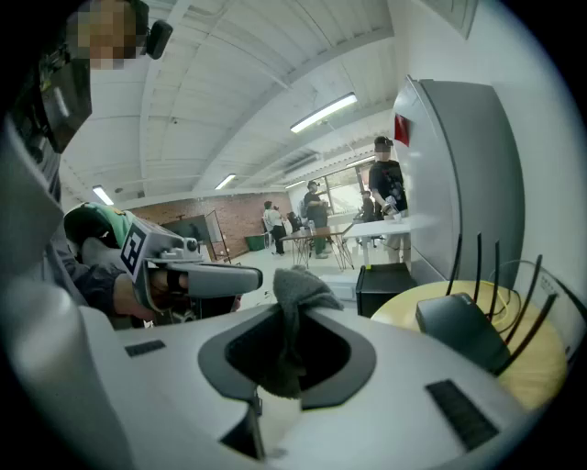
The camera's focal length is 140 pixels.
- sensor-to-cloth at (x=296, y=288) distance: 97 mm
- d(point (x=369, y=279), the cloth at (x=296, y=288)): 1088 mm
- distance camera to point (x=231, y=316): 73 mm
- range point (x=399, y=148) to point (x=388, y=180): 921 mm
